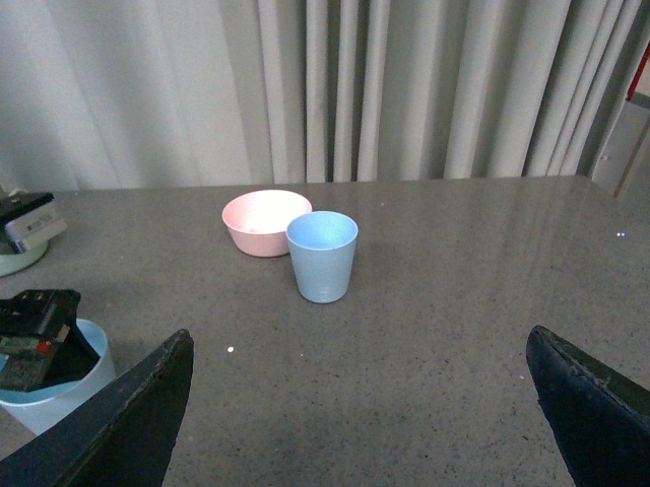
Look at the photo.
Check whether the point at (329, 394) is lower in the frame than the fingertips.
Yes.

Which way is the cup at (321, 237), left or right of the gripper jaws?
Left.

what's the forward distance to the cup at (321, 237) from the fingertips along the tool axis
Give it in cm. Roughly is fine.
~34cm.

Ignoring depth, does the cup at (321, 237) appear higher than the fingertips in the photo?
Yes.

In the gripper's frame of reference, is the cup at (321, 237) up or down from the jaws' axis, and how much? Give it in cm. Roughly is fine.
15cm down.

